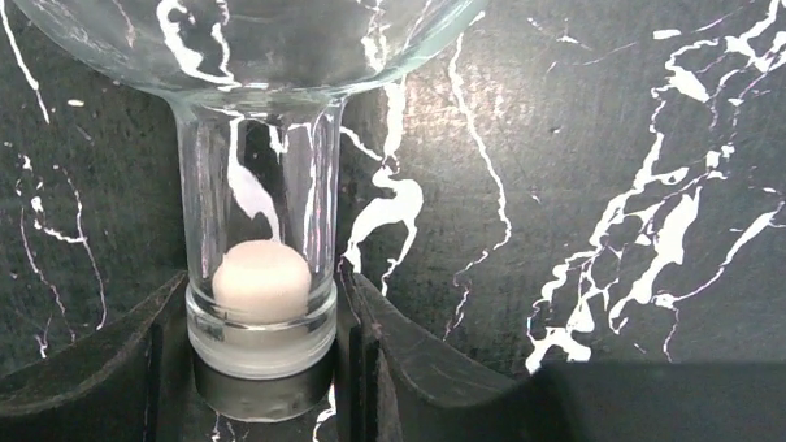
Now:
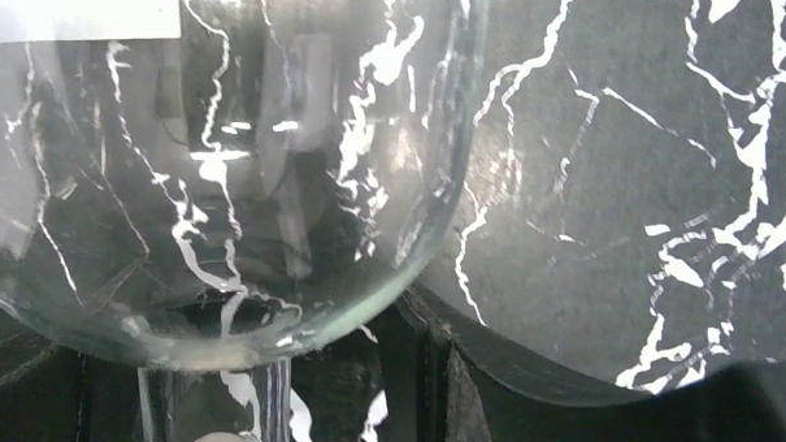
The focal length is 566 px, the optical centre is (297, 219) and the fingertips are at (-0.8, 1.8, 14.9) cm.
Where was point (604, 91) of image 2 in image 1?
out of view
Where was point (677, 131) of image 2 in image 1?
out of view
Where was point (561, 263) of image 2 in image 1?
[561, 68]
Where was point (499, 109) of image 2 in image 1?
out of view
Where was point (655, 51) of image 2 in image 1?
out of view
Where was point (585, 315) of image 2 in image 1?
[581, 130]
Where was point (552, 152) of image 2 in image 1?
out of view
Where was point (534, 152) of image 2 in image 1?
out of view
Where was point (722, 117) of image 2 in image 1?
out of view
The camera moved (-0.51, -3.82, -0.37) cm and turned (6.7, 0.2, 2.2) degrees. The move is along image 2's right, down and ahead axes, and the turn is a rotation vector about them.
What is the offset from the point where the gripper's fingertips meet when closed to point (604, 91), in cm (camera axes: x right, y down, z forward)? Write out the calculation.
Match in image 1: out of view, so can't triangulate
Depth by eye ≈ 14.5 cm
Right of the camera = (x − centre x) × depth / focal length = (604 − 297) × 14.5 / 566 = 7.9 cm
Down from the camera = (y − centre y) × depth / focal length = (91 − 219) × 14.5 / 566 = -3.3 cm
Offset = (right, down, depth) − fingertips = (7.9, -3.3, 14.5) − (-0.8, 1.8, 14.9) = (8.7, -5.1, -0.4) cm
Between the fingers? no
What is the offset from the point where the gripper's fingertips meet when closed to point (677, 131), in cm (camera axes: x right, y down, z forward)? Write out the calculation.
Match in image 1: out of view, so can't triangulate
Depth by eye ≈ 14.8 cm
Right of the camera ≈ 10.1 cm
Down from the camera ≈ -2.3 cm
Offset = (right, down, depth) − fingertips = (10.1, -2.3, 14.8) − (-0.8, 1.8, 14.9) = (10.9, -4.1, -0.1) cm
Between the fingers? no
